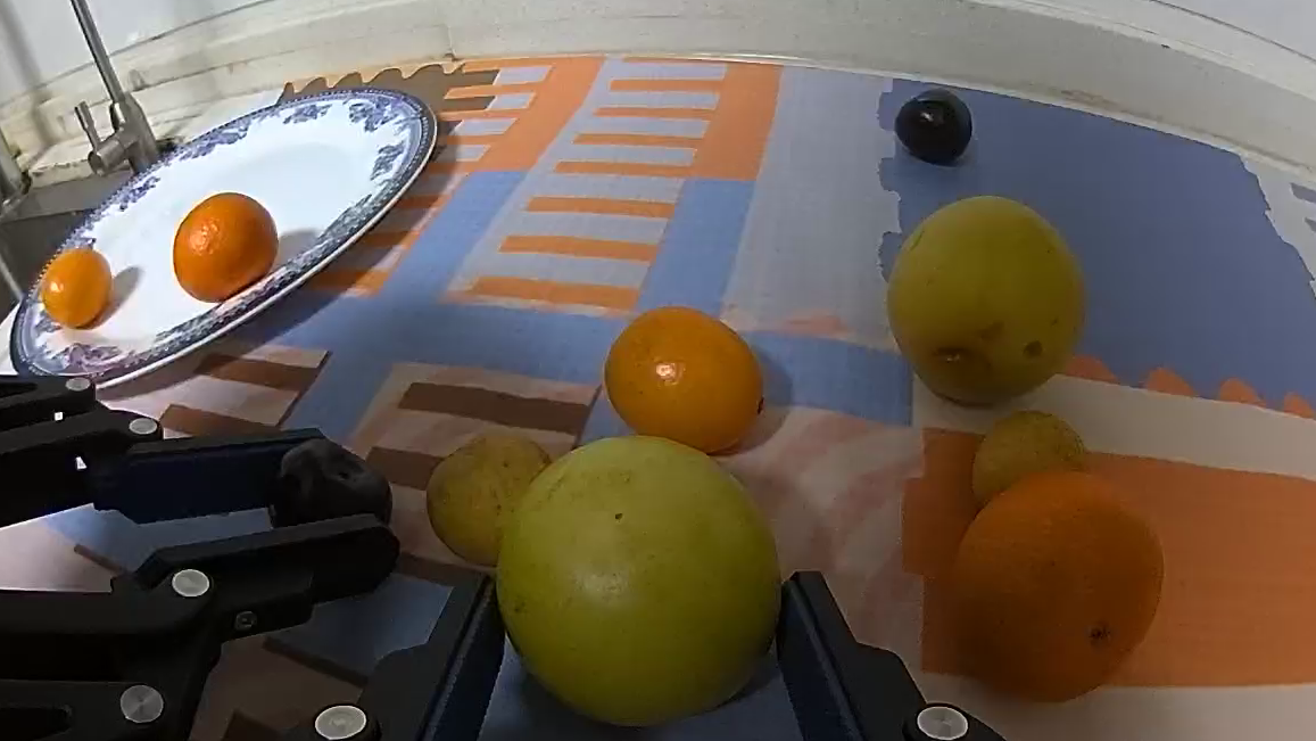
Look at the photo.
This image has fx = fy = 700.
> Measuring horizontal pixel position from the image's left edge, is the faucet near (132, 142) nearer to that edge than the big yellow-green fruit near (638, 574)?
yes
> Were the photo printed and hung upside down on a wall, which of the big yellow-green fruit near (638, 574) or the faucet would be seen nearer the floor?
the faucet
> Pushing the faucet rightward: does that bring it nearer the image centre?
yes
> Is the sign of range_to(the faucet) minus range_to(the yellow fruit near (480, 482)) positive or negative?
positive
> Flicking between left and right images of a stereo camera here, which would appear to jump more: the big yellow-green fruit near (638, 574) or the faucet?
the big yellow-green fruit
